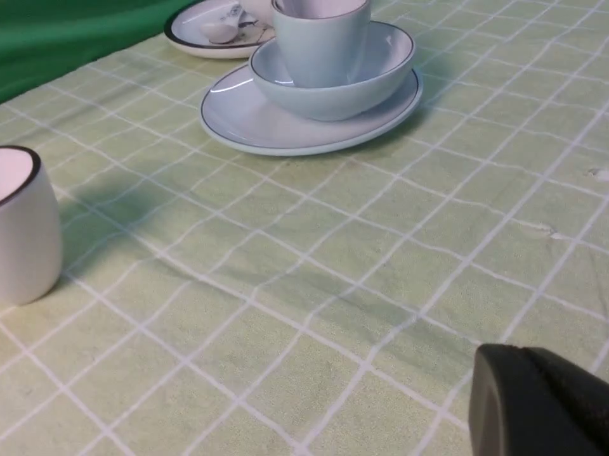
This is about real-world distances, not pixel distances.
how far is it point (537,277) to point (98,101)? About 42.2 cm.
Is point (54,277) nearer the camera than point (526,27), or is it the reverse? Point (54,277).
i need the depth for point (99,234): About 38.2 cm.
